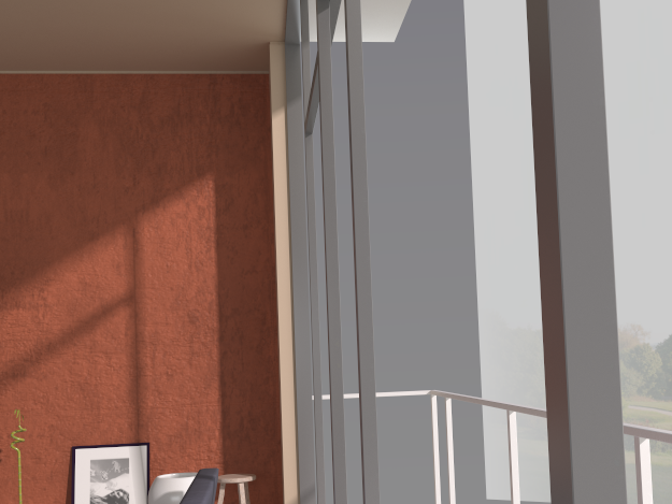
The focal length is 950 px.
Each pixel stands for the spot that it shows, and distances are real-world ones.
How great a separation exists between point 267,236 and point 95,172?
114cm

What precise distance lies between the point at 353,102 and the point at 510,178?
70.0ft

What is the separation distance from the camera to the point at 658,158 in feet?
69.4

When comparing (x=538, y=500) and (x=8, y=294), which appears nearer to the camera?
(x=8, y=294)

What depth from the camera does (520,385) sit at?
22671 millimetres

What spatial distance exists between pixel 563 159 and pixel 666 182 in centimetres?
2169

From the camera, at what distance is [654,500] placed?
67.6ft

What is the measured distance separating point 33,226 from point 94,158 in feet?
1.83

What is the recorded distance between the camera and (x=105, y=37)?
5.54 m

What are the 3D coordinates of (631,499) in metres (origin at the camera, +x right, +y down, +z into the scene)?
(6.66, 5.57, 20.91)

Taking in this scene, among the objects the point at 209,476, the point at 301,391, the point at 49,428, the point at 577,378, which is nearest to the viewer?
the point at 577,378

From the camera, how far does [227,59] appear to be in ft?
19.7

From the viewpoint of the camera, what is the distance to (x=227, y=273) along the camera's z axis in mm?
6081

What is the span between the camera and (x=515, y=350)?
22.8m

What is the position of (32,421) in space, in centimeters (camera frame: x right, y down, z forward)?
(-184, 104, 589)

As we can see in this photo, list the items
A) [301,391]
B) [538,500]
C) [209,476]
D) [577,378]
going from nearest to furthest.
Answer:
[577,378]
[209,476]
[301,391]
[538,500]

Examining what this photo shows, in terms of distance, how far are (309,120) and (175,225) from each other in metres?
1.99

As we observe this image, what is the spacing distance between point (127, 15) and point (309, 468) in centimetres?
266

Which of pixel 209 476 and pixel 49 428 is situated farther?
pixel 49 428

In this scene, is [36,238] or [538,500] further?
[538,500]

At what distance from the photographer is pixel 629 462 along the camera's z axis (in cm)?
2100

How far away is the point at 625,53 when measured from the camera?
21.8m

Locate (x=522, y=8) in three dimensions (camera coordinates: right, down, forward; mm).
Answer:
(4558, -5965, 23387)
